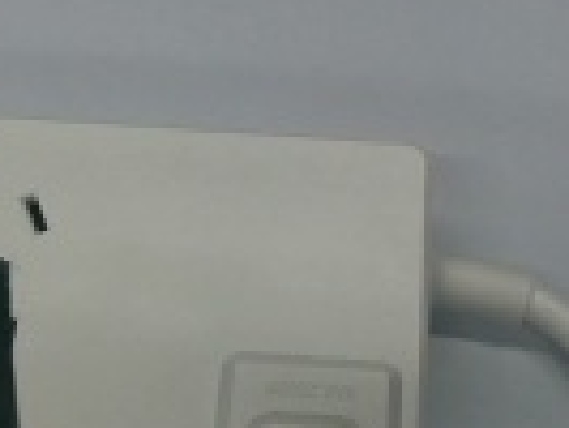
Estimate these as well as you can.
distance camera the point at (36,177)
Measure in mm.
I'd estimate 170 millimetres.
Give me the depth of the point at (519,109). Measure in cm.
Close to 20.4 centimetres.
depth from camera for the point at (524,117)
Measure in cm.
I'd estimate 20.3 centimetres.
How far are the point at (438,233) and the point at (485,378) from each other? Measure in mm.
That's roughly 32 millimetres.
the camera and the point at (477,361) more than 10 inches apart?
no
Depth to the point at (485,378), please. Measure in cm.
It's about 17.7 centimetres away.
